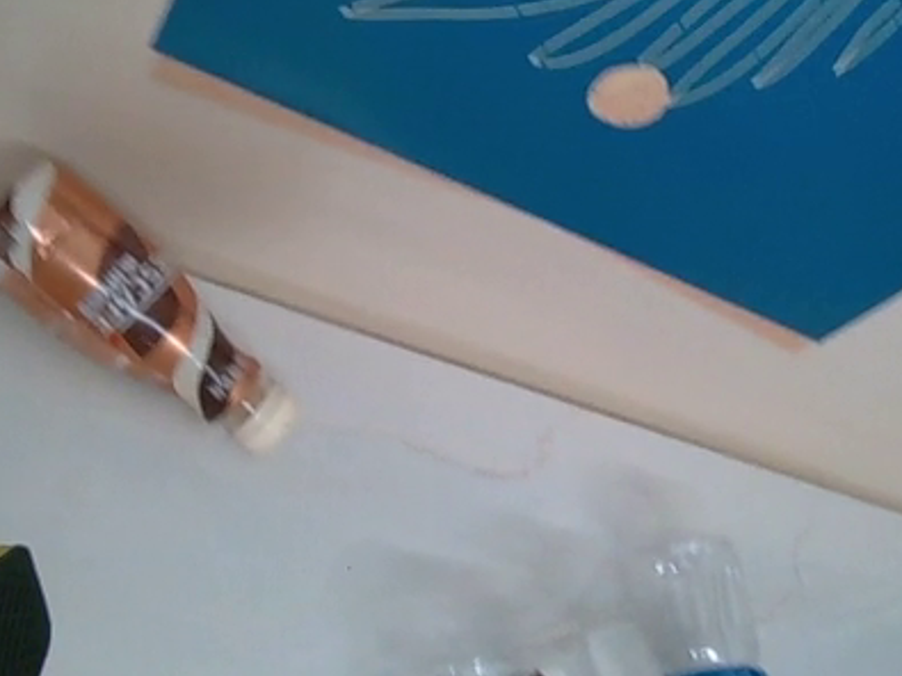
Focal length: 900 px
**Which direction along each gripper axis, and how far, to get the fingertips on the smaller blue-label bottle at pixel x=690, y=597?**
right by 114 mm / down by 303 mm / forward by 286 mm

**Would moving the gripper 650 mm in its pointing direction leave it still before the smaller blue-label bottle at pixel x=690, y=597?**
no

